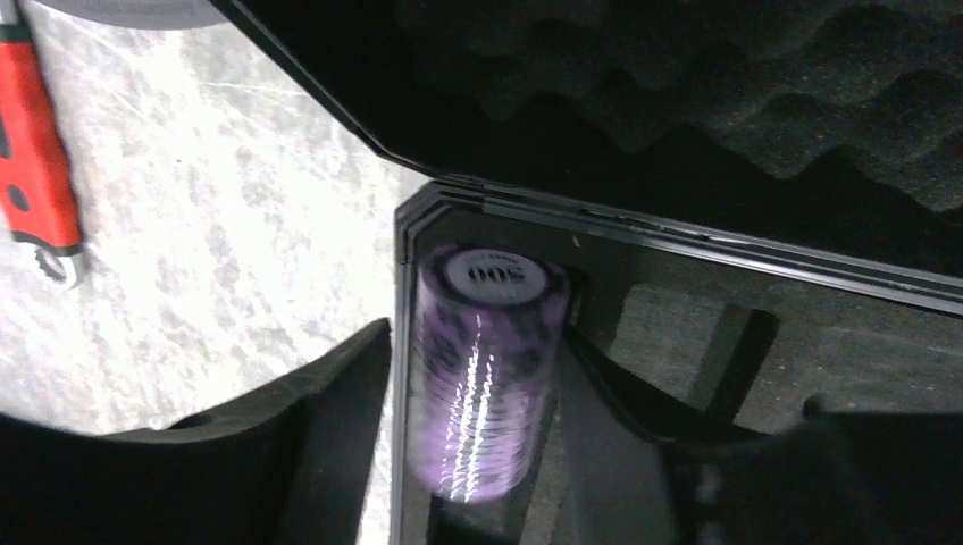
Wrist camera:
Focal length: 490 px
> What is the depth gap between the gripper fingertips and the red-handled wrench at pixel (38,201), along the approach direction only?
9.2 centimeters.
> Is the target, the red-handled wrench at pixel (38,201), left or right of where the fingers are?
Left.
